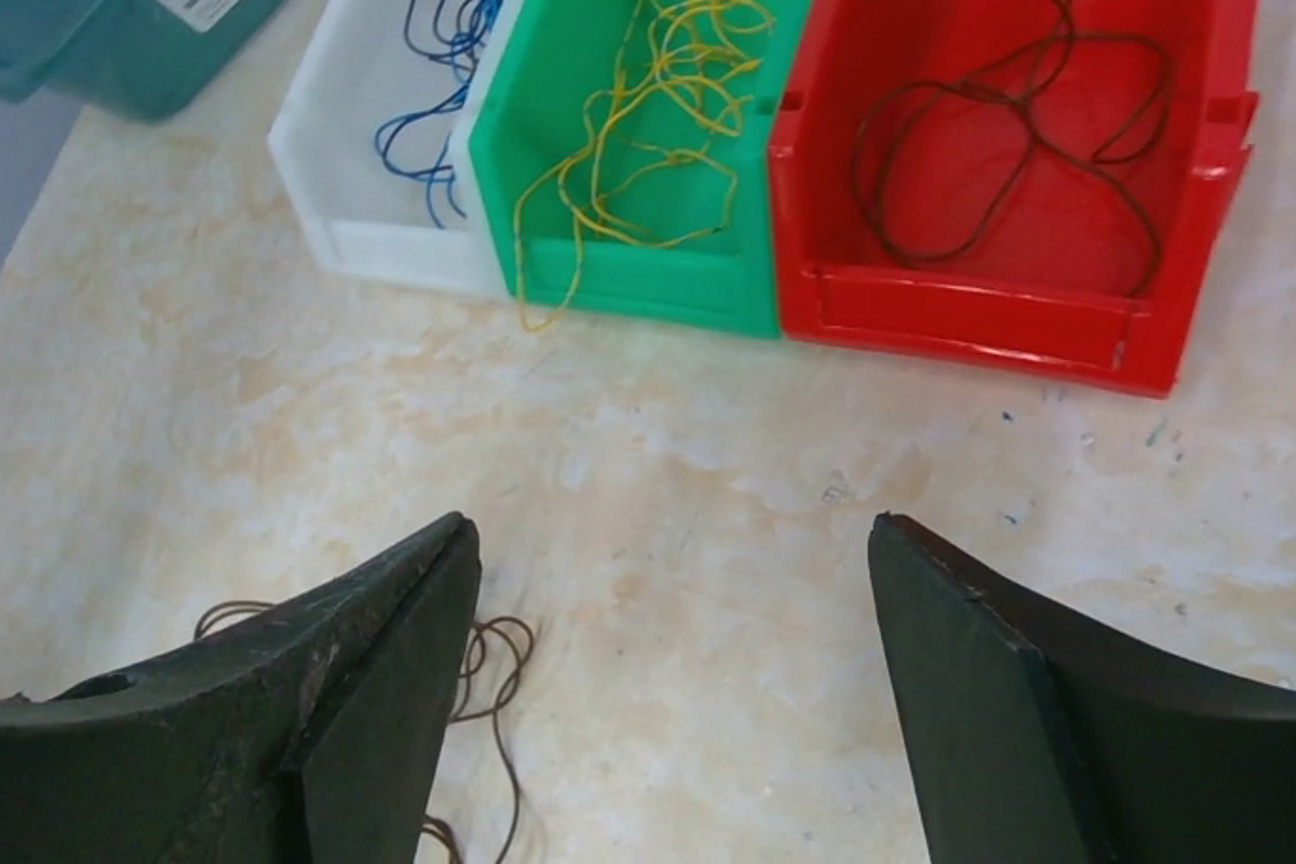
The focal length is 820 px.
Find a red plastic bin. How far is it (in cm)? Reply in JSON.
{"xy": [1063, 304], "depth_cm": 23.0}
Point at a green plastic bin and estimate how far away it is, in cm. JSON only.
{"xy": [702, 285], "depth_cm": 28.7}
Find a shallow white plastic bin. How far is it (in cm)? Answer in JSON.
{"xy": [366, 82], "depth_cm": 38.3}
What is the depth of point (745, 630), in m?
0.288
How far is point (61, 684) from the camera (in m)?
0.432
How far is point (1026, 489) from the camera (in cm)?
26.3
